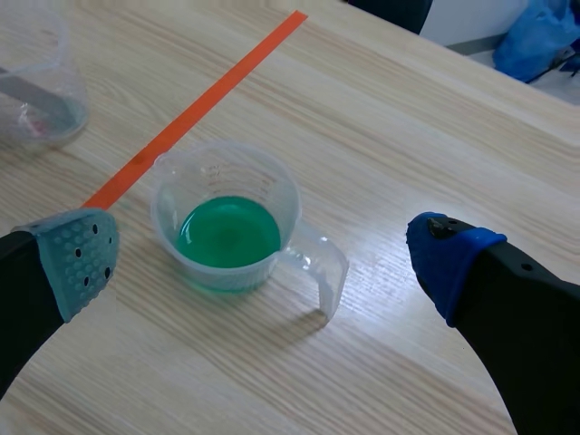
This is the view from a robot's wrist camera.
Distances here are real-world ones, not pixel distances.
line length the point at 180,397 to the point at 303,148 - 246 millimeters
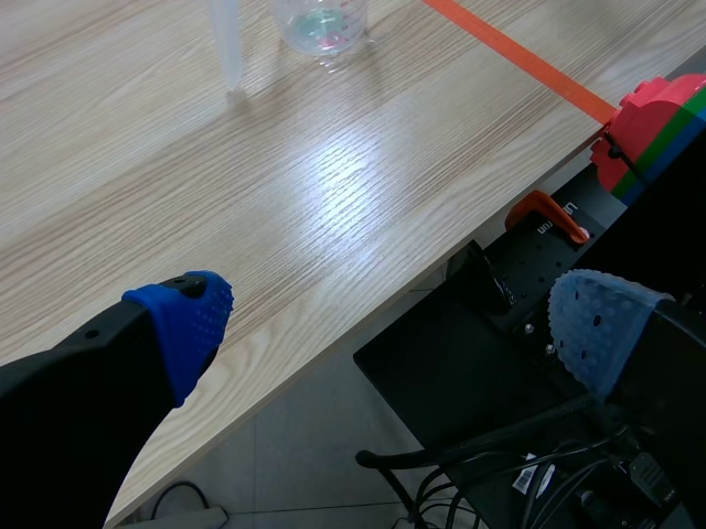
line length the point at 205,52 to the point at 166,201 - 152 millimeters
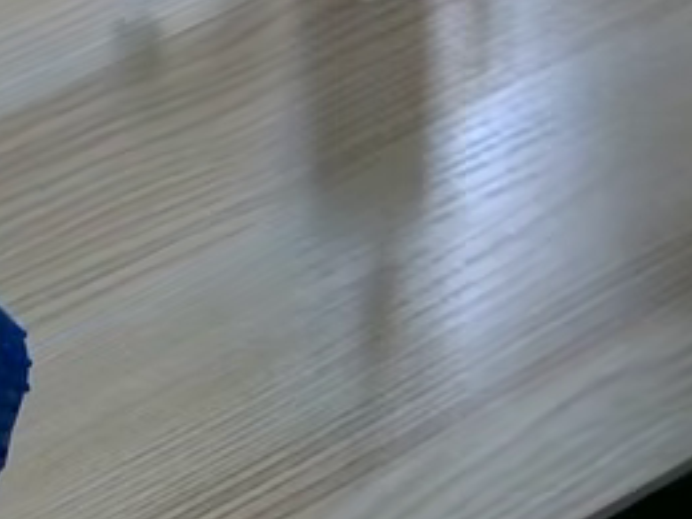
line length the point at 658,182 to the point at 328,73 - 107 millimeters
